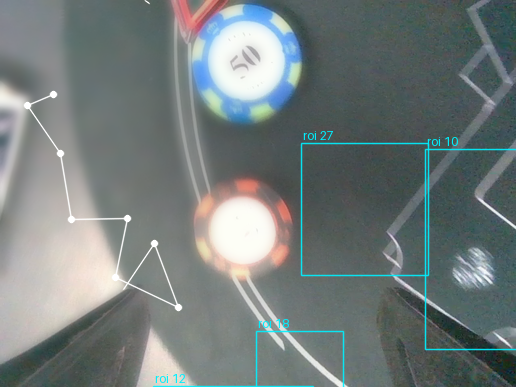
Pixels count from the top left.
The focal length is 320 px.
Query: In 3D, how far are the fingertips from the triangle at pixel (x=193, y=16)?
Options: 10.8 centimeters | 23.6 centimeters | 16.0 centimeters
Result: 10.8 centimeters
